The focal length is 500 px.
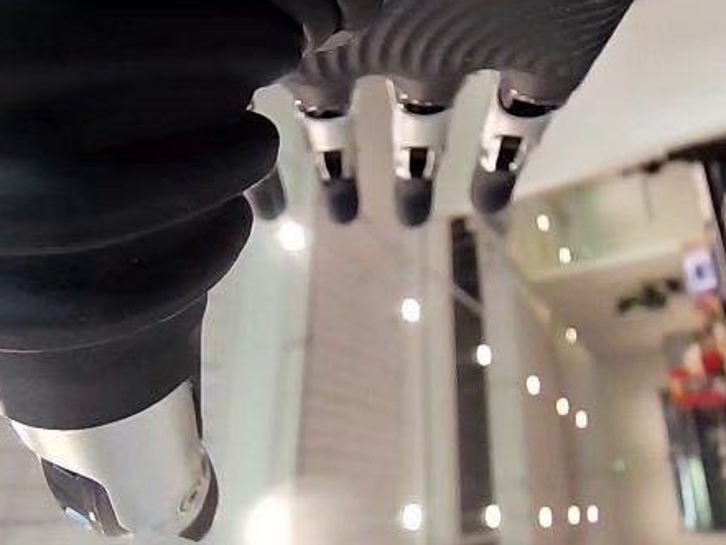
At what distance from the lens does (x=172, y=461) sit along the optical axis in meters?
0.147

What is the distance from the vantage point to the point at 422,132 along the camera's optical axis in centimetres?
13.8

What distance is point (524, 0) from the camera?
0.074m

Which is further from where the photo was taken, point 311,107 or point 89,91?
point 311,107

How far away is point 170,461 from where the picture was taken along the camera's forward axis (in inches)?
5.71

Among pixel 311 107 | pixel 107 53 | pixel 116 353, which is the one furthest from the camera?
pixel 311 107

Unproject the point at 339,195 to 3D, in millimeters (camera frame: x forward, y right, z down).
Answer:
(195, -9, -30)

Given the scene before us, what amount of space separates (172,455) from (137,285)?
0.090 meters

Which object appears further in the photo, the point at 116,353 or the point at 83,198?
the point at 116,353

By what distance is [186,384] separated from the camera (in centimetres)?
12.0

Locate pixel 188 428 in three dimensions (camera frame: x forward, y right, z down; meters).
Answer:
(0.142, -0.048, 0.044)

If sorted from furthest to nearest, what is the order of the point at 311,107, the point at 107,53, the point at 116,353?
the point at 311,107 > the point at 116,353 > the point at 107,53

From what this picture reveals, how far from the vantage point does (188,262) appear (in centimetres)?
7.6

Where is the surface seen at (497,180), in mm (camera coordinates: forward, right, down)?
(183, 51, -35)

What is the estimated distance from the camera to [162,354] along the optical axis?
9.4 centimetres

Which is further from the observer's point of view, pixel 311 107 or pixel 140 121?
pixel 311 107

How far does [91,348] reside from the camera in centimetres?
8.1

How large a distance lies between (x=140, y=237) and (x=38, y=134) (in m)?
0.022

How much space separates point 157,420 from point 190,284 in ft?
0.174

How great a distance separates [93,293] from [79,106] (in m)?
0.027

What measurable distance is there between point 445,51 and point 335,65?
0.074 feet

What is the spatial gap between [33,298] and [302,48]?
1.83 inches

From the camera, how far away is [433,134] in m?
0.150
